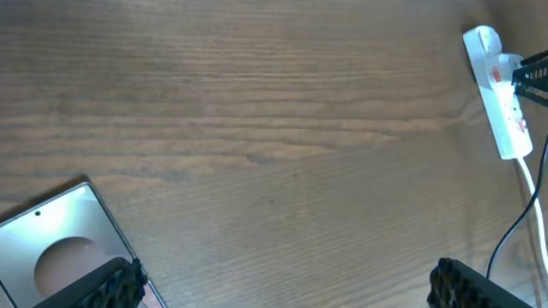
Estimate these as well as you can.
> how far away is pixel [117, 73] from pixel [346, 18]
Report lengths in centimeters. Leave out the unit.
28.2
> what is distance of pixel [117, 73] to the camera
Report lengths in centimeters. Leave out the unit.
33.0
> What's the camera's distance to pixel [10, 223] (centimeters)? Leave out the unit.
27.1
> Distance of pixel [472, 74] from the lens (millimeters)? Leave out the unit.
583
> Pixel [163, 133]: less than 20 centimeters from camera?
No.
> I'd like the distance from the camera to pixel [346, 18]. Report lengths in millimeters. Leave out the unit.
474
